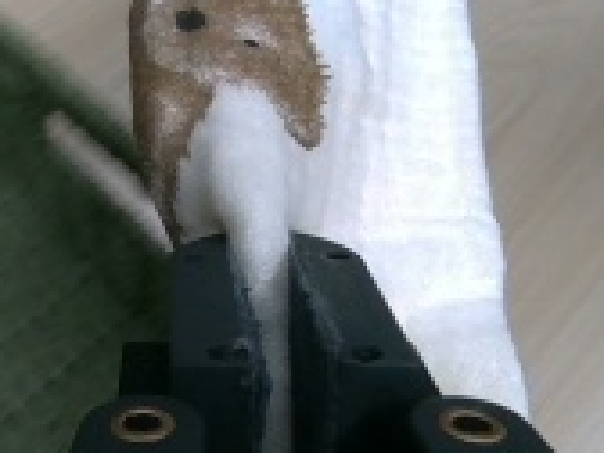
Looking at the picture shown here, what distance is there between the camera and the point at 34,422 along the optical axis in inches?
10.94

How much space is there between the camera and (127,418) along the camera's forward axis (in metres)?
0.070

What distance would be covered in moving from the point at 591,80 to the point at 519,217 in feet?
0.323

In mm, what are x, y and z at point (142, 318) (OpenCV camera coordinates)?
(-64, 36, 303)

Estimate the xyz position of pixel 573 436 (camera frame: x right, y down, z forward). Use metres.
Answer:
(0.104, 0.083, 0.319)

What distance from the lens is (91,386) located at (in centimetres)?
28.8

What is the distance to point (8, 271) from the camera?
0.306 metres

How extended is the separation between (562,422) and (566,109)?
16.1 centimetres

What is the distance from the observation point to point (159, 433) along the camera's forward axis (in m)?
0.068

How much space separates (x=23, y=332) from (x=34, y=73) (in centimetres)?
11.5

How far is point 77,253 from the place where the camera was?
12.33 inches

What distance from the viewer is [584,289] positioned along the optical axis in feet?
1.163

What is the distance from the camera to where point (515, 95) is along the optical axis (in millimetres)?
406
